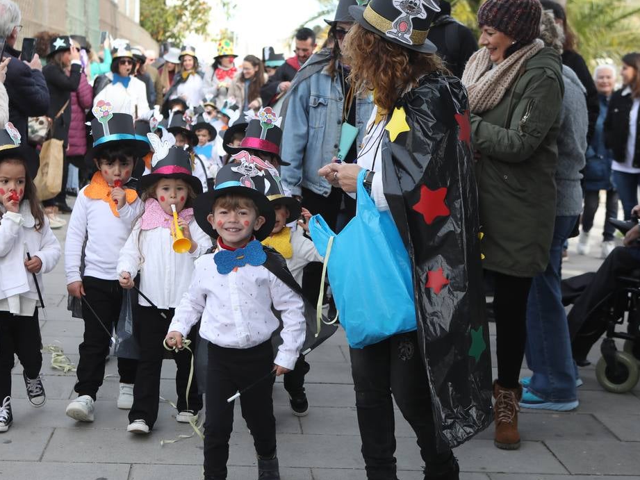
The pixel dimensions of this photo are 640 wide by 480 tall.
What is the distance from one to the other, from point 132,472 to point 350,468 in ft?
3.30

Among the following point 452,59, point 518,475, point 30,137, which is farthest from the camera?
point 30,137

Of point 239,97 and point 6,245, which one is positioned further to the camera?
point 239,97

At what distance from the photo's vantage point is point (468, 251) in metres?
3.71

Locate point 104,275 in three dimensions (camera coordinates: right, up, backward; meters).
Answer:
(-1.12, -0.18, -5.05)

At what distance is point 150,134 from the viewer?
5066mm

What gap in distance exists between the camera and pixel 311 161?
5.86 metres

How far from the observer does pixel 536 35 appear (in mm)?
4699

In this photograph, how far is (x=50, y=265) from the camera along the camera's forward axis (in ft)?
16.5

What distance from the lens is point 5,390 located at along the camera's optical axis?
4923mm

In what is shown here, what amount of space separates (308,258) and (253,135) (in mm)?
969

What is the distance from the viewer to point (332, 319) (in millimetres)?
4465

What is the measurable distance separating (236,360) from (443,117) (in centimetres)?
135

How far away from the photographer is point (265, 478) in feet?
14.0

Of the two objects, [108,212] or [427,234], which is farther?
[108,212]

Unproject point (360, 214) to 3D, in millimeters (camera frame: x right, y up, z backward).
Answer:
(151, 96, -3670)

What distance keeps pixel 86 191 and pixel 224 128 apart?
6045mm

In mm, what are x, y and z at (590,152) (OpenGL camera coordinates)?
(2952, 958, -10781)

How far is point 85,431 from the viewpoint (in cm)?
492

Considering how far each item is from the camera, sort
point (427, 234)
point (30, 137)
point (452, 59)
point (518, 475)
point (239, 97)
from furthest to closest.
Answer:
point (239, 97) → point (30, 137) → point (452, 59) → point (518, 475) → point (427, 234)

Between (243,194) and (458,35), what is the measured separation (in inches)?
105

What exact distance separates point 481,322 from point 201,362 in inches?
58.6

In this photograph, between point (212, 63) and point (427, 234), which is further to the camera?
point (212, 63)
